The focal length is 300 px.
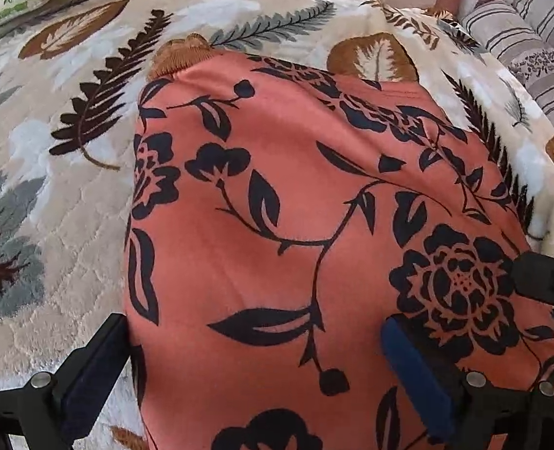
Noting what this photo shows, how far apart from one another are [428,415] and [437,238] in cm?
8.0

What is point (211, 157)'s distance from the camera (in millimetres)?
128

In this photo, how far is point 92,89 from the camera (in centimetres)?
20.0

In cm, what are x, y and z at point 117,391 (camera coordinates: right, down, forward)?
(-7.4, 7.9, 11.0)

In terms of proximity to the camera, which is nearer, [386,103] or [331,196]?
[331,196]

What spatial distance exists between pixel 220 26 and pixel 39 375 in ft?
1.103

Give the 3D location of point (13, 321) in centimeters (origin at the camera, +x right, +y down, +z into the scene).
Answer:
(-14.6, 5.4, 11.2)

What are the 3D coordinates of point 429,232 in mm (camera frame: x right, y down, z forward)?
(69, 3, 123)

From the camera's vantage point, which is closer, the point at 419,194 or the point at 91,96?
the point at 419,194

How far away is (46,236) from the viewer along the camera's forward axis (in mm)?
140

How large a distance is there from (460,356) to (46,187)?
0.255 metres

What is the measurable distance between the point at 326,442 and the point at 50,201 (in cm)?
19.8

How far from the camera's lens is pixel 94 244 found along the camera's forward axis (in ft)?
0.476

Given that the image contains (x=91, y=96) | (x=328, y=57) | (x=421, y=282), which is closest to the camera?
(x=421, y=282)

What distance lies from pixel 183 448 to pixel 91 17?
1.453ft

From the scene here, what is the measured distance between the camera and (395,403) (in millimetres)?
93

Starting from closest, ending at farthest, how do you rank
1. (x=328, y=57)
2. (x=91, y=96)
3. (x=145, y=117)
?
(x=145, y=117) < (x=91, y=96) < (x=328, y=57)

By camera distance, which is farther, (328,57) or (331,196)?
(328,57)

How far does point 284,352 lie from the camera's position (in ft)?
0.312

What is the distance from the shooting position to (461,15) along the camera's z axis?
0.483m

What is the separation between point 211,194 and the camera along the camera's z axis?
116 millimetres

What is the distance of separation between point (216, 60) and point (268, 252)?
11.7cm

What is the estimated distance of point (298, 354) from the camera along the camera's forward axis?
0.316 feet
